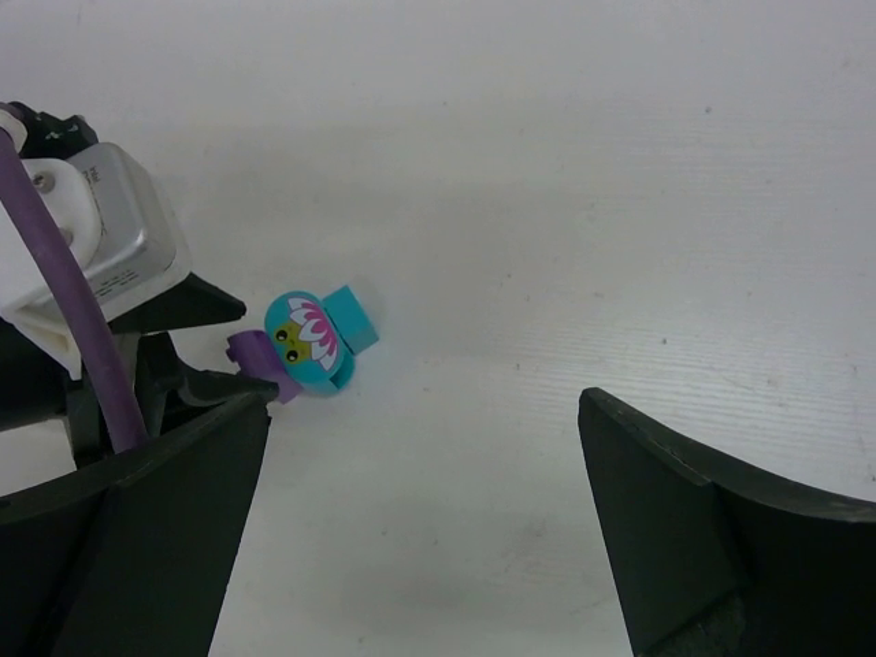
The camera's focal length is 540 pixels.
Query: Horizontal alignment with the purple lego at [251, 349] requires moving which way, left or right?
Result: left
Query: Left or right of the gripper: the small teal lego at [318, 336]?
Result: left
